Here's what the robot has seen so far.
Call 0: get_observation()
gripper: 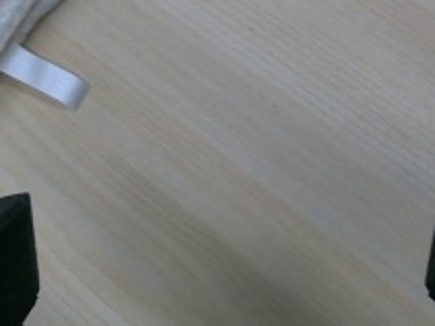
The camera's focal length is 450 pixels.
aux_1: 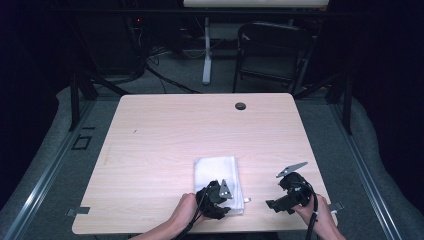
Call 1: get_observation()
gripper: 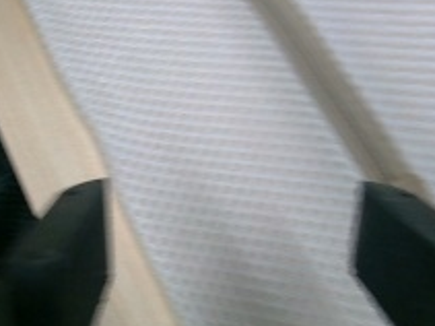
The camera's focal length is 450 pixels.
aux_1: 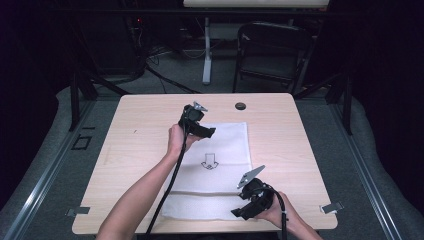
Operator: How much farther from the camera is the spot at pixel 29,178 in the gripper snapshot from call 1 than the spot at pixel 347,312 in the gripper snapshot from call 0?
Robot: 25 mm
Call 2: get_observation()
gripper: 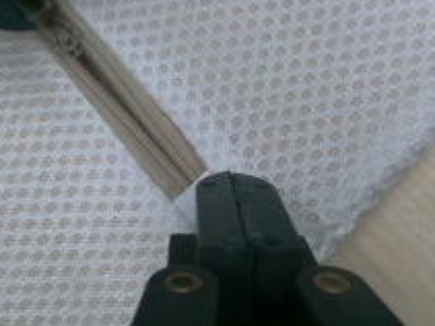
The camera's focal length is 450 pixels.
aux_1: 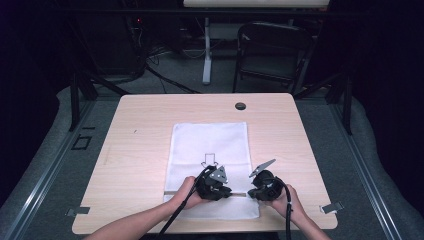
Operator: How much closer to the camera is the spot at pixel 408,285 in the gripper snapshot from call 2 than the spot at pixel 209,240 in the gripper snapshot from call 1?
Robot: 40 mm
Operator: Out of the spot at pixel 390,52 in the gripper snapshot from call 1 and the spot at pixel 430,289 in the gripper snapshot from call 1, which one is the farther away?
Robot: The spot at pixel 390,52 in the gripper snapshot from call 1
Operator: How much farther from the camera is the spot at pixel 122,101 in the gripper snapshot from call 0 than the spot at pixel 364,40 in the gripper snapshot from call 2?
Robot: 38 mm
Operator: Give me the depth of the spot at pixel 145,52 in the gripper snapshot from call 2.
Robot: 119 mm
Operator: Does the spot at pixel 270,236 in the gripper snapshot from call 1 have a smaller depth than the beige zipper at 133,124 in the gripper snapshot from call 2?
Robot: No
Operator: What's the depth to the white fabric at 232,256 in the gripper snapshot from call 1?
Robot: 144 mm
